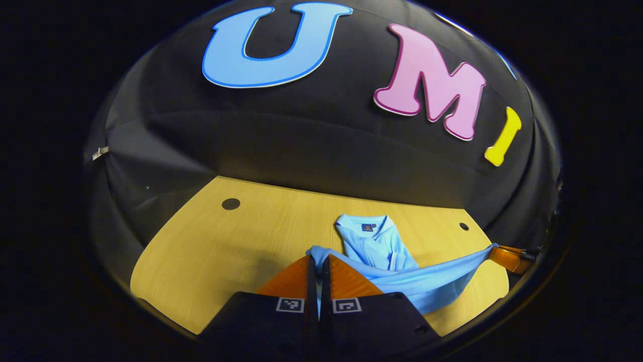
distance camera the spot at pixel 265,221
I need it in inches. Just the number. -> 14.6
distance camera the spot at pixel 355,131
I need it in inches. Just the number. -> 13.4
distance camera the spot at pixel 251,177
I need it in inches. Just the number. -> 18.6
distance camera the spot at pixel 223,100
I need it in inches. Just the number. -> 10.8
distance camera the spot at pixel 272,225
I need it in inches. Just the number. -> 14.3
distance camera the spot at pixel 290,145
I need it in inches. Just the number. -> 14.8
